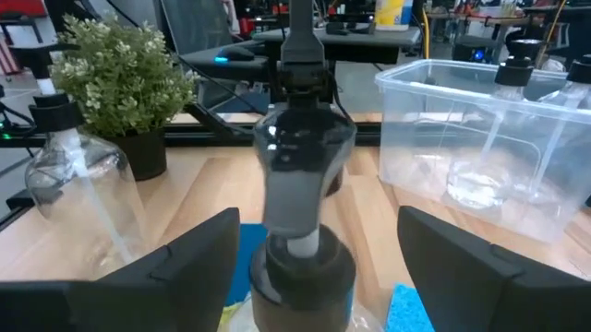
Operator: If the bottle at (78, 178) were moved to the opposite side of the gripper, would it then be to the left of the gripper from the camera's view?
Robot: no
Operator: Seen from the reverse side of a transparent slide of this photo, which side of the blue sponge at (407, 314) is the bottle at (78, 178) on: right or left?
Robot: right
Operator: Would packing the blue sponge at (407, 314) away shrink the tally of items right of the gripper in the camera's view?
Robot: yes
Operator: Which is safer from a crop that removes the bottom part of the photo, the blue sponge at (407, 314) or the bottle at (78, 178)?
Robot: the bottle
